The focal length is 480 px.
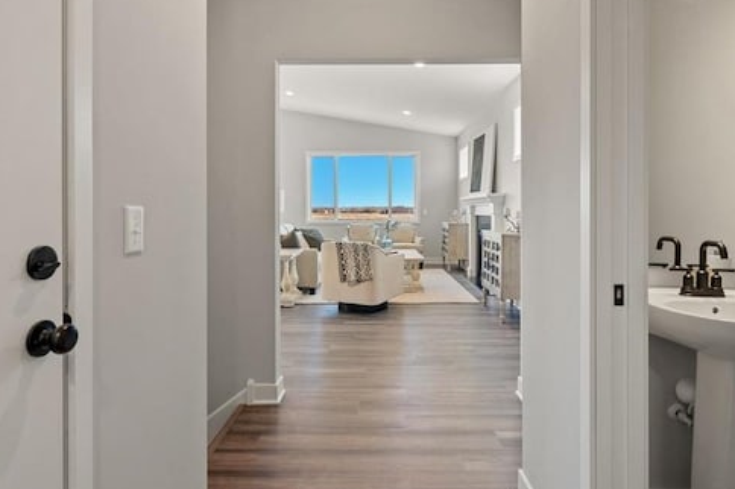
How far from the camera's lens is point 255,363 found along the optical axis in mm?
2968

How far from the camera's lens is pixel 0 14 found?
2.71ft

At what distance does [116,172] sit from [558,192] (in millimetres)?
1293

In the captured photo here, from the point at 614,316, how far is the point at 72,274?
4.30 feet

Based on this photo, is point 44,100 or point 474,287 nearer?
point 44,100

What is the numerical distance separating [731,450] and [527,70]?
58.7 inches

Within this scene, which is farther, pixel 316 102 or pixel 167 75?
pixel 316 102

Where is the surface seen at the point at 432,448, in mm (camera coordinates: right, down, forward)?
(319, 993, 2411)

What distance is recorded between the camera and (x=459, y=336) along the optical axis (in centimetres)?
448

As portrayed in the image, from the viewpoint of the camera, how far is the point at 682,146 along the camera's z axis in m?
1.82

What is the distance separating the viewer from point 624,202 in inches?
49.8

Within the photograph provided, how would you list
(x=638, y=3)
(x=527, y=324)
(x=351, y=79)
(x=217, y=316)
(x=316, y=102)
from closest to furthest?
(x=638, y=3) < (x=527, y=324) < (x=217, y=316) < (x=351, y=79) < (x=316, y=102)

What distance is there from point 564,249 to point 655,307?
0.36 metres

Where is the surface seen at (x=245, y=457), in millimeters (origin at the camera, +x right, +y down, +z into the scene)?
(-574, 1002, 2366)

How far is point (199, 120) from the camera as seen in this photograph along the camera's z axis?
5.42 feet

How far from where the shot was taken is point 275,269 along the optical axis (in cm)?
296

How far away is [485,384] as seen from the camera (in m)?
3.24

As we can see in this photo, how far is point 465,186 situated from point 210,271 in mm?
7259

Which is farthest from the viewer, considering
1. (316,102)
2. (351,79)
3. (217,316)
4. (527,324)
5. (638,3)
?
(316,102)

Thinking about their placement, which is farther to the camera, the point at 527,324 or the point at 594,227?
the point at 527,324

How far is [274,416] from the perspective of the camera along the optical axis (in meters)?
2.80

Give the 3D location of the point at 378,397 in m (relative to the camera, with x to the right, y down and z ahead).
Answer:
(0.08, 0.95, 3.07)

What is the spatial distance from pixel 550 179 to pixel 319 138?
9.32 m
